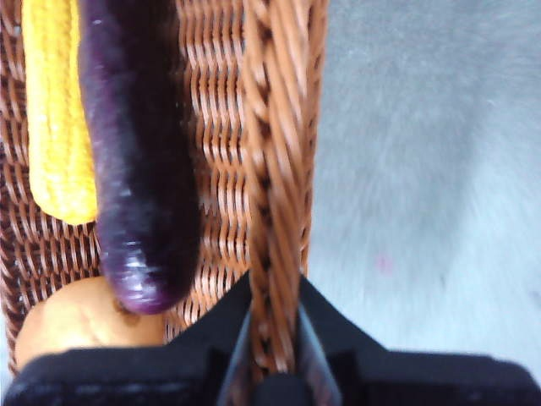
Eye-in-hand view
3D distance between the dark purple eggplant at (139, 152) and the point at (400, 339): 0.208 meters
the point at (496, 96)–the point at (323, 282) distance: 0.160 meters
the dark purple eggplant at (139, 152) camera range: 0.158 meters
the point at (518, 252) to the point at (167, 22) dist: 0.235 meters
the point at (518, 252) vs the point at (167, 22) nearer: the point at (167, 22)
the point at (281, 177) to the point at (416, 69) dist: 0.183 meters
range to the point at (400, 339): 0.260 meters
